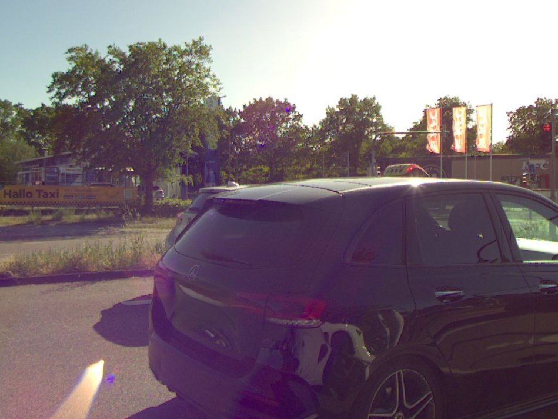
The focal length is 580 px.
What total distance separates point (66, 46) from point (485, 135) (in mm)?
38652

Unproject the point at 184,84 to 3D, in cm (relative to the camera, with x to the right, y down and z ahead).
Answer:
(-460, -579, 2741)

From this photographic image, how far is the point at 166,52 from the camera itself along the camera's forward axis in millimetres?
26633

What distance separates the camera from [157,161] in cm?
2823

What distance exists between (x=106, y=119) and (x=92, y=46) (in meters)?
3.60

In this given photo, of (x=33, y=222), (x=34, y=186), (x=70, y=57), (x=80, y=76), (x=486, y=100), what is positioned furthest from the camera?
(x=486, y=100)

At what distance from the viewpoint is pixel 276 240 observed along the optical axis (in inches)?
111

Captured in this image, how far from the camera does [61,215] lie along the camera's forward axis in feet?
84.1

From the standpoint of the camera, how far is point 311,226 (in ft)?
10.7

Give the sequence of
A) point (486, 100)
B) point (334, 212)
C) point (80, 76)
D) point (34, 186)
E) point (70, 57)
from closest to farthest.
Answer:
point (334, 212) → point (70, 57) → point (80, 76) → point (34, 186) → point (486, 100)

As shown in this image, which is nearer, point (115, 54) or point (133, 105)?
point (133, 105)

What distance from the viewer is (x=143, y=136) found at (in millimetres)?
25772

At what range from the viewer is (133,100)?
26368 millimetres

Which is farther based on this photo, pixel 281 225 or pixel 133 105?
pixel 133 105

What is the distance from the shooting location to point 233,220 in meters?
2.55

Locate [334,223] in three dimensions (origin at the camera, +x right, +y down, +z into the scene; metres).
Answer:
(0.26, 0.06, 2.88)

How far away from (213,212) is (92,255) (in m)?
6.83

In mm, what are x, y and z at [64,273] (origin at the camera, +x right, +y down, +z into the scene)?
(-3129, 895, 8258)

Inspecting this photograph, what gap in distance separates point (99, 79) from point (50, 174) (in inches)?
516

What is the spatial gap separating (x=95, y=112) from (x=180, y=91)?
4.47m

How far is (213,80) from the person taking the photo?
2833 centimetres

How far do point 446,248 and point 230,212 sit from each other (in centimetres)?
125
